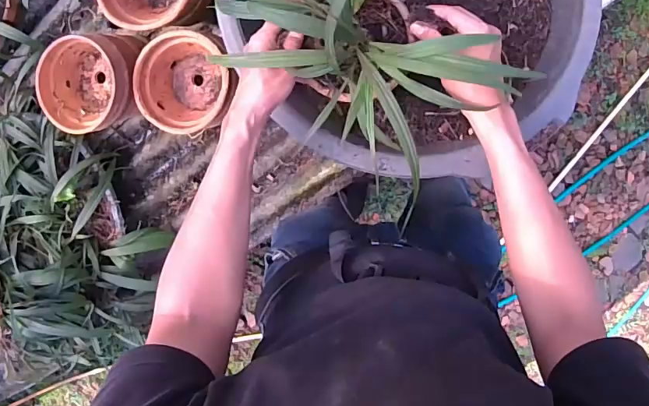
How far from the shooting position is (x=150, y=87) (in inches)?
26.64

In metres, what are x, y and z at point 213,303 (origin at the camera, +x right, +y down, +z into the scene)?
(-0.105, 0.098, 0.446)

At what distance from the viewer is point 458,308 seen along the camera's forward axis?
0.411 meters

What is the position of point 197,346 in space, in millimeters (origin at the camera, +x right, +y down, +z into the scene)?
(-114, 132, 414)

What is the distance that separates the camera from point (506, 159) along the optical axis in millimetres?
452

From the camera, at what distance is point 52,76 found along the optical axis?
64.1 centimetres

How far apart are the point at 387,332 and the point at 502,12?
498mm

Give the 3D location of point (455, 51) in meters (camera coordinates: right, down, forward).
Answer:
(0.131, -0.148, 0.449)

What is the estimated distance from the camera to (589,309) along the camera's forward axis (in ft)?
1.319

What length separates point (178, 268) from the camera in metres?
0.462

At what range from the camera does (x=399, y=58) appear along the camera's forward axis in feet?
1.502

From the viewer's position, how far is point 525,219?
44.1 centimetres

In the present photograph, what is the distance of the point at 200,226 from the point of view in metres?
0.474
